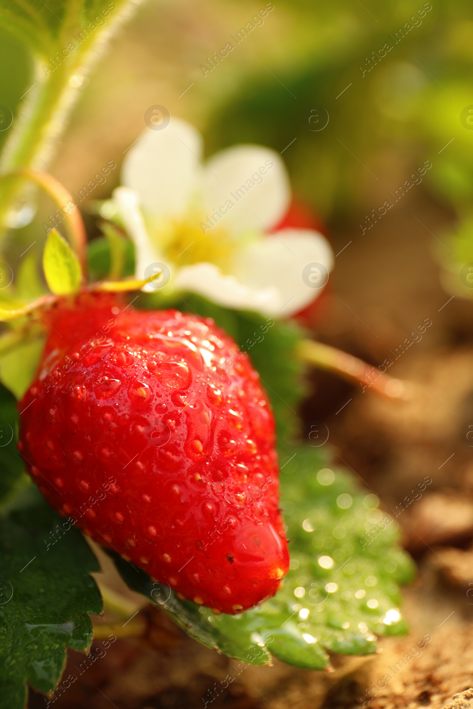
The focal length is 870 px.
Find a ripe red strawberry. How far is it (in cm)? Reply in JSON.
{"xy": [160, 447], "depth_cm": 8.4}
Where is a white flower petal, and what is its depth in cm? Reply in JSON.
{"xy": [227, 289], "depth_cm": 10.2}
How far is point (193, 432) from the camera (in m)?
0.085
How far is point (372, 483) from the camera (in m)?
0.122
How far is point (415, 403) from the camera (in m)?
0.133
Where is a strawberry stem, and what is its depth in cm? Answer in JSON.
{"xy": [352, 369], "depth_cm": 11.7}
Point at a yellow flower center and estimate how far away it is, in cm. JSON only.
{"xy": [198, 243], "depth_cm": 11.7}
